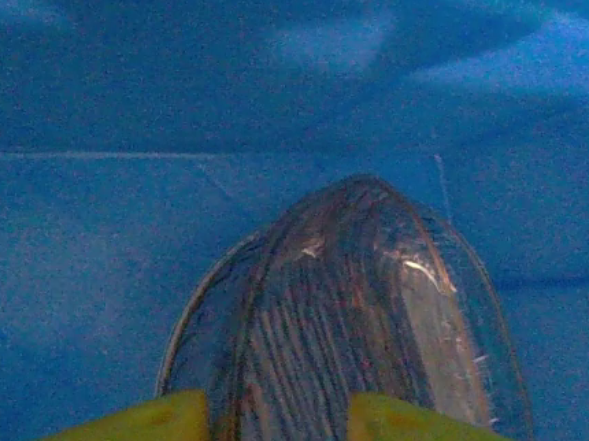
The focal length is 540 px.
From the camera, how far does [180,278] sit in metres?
0.15

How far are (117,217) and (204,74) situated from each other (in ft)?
0.18

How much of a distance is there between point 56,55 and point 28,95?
1.8 centimetres

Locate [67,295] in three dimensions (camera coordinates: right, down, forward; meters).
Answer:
(-0.058, 0.019, 0.134)

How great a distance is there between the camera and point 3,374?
0.12 meters

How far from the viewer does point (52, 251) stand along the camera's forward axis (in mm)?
133

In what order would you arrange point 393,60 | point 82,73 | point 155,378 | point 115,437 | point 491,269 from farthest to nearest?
1. point 491,269
2. point 155,378
3. point 393,60
4. point 82,73
5. point 115,437

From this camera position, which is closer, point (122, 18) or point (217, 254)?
point (122, 18)

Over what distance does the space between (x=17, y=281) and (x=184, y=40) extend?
2.97 inches

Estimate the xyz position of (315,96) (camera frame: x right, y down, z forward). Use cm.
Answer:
(0.5, -3.1, 13.3)

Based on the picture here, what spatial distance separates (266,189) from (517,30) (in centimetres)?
8.7

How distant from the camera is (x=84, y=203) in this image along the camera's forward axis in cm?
14.0

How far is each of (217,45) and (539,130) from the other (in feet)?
0.44

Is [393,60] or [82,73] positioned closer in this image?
[82,73]

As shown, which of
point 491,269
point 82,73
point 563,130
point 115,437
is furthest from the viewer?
point 491,269

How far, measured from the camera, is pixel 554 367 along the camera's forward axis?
19.7cm

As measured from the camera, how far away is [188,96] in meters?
0.12

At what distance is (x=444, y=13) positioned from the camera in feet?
0.34

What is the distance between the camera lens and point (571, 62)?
0.14m

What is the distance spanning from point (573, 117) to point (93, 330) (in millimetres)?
166

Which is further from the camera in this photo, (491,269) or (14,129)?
(491,269)

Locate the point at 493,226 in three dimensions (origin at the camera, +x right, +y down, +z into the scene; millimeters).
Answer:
(77, 2, 210)

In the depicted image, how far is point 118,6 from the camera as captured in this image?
0.08 meters
